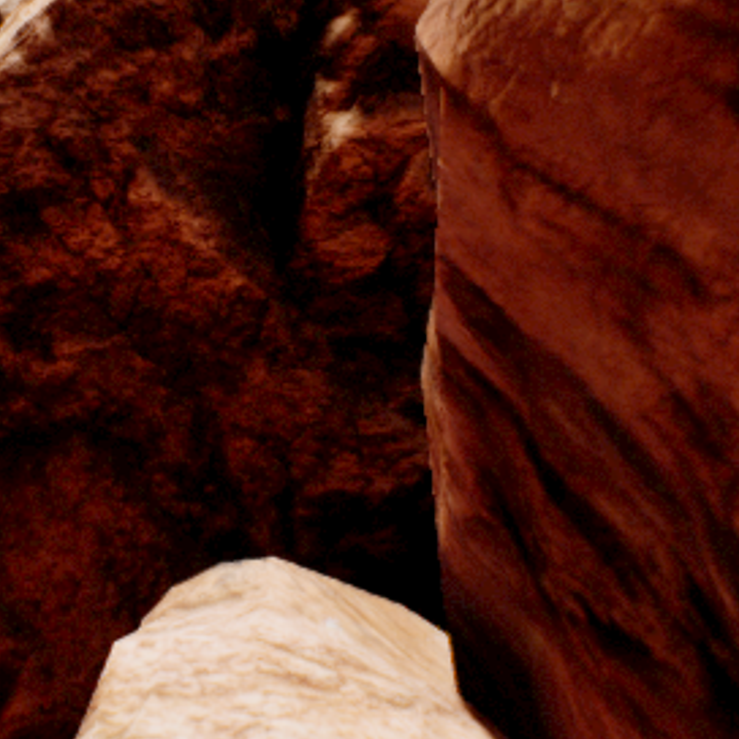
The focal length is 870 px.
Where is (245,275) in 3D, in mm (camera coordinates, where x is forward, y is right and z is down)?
(7194, -1058, -798)

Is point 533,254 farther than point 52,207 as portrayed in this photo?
No

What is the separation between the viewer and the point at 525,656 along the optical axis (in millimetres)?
5261

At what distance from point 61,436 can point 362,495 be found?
107 inches

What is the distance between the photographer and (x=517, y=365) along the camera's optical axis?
165 inches

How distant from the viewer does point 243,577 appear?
6148 millimetres

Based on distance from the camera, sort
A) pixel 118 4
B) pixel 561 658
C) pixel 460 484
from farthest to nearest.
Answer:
1. pixel 118 4
2. pixel 460 484
3. pixel 561 658

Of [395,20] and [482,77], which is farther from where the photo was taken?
[395,20]

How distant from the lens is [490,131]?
3750 millimetres

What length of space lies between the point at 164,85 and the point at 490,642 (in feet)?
15.0

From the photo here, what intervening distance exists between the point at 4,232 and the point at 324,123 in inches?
109

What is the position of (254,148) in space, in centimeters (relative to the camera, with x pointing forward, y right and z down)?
(735, -102, -194)

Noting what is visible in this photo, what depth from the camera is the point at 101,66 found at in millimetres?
6361

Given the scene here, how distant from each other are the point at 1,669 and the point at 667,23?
714 cm

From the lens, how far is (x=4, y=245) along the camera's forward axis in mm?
6606

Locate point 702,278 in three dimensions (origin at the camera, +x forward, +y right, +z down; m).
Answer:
(3.48, 1.17, -0.37)

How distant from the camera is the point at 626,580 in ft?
13.8

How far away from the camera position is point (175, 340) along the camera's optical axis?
7337 millimetres

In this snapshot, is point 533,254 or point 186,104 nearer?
point 533,254

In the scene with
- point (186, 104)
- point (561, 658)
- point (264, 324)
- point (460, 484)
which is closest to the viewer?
point (561, 658)

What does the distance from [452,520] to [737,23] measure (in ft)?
10.2

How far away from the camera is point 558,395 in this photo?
410 centimetres

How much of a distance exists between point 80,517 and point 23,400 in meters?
1.17
